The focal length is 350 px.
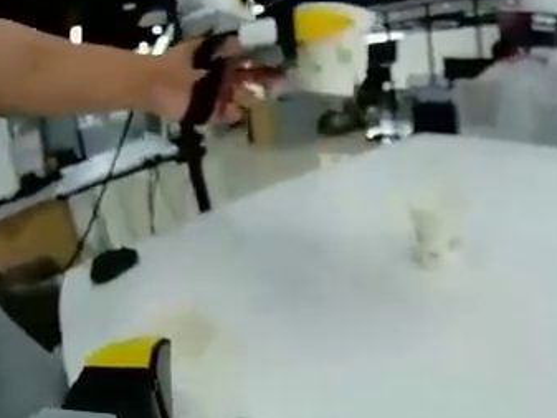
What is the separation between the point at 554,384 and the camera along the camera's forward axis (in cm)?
18.4

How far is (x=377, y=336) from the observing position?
0.309 metres

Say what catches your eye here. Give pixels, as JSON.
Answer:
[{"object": "bare forearm", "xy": [23, 55]}]

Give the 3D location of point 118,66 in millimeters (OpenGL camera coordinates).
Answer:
(-166, 132, -300)

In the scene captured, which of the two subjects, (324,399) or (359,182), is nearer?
(324,399)

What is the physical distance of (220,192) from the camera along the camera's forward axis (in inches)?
156.50

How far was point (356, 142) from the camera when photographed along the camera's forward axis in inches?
200.25

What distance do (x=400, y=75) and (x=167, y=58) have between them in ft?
19.777

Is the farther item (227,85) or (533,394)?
(227,85)

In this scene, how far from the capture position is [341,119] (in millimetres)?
5700

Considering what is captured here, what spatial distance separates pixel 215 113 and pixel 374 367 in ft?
0.977

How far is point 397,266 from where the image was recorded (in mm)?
415

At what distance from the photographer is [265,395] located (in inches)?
10.62

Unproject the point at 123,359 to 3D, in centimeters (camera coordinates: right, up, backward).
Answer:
(-4.8, -4.3, -8.9)

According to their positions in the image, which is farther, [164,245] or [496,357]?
[164,245]

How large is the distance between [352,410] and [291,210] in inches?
18.21

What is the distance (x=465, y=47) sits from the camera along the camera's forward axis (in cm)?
483.1

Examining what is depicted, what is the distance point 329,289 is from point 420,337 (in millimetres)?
133
